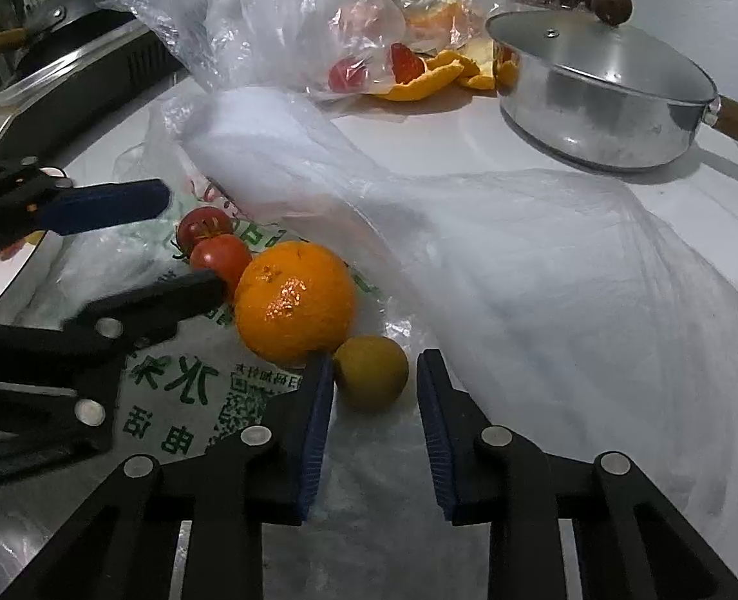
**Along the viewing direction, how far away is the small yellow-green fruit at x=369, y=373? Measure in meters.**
0.118 m

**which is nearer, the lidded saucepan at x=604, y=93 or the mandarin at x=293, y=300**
the mandarin

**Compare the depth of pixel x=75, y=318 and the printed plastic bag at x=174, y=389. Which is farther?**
the printed plastic bag at x=174, y=389

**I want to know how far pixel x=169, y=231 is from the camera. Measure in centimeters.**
20.3 cm

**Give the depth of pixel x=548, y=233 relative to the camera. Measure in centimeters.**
17.0 cm

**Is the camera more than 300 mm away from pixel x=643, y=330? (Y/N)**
N

